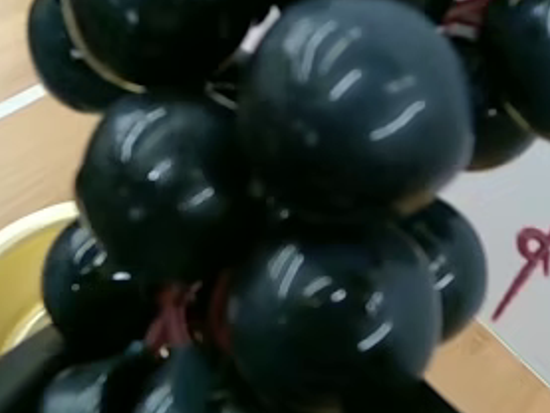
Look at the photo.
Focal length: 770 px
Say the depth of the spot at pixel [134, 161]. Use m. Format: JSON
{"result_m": 0.080}
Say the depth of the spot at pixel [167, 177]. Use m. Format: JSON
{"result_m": 0.079}
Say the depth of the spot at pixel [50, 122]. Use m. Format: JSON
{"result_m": 0.552}
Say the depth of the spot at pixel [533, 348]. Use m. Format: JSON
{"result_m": 0.482}
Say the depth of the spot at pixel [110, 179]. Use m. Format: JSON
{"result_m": 0.081}
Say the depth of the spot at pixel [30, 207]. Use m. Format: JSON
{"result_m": 0.514}
